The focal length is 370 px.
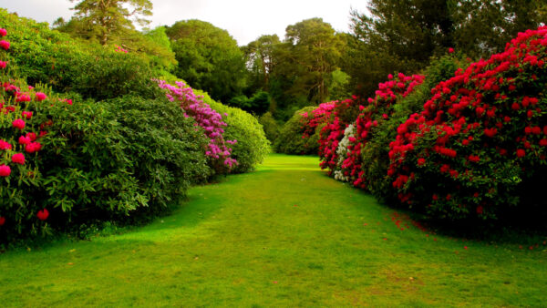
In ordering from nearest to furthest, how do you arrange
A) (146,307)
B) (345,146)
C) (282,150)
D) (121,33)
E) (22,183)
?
(146,307) < (22,183) < (345,146) < (121,33) < (282,150)

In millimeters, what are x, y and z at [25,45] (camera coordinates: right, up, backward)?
(-4629, 2037, -6840)

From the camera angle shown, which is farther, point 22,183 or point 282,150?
point 282,150

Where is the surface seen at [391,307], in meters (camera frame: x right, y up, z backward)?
(1.02, -1.33, -3.17)

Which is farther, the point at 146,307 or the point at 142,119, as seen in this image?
the point at 142,119

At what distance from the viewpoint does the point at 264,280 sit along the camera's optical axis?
12.5 ft

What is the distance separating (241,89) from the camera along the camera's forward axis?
49.1m

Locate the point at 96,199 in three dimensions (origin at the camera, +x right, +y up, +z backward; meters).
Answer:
(-2.60, -0.66, -5.36)

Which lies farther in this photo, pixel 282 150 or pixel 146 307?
pixel 282 150

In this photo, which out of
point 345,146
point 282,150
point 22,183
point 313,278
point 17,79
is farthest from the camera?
point 282,150

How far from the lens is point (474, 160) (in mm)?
5113

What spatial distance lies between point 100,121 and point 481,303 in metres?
5.15

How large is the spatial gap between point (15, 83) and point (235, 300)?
15.7 feet

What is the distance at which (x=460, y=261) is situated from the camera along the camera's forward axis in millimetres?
4430

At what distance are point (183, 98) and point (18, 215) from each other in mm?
6974

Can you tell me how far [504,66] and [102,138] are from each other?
589cm

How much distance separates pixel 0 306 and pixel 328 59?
149ft

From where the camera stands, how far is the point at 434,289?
3.58 m

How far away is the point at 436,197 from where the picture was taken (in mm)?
5566

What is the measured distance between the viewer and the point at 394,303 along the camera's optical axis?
3252 mm

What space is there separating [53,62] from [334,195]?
22.1ft

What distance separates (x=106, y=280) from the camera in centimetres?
378

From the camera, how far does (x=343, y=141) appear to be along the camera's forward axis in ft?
39.3
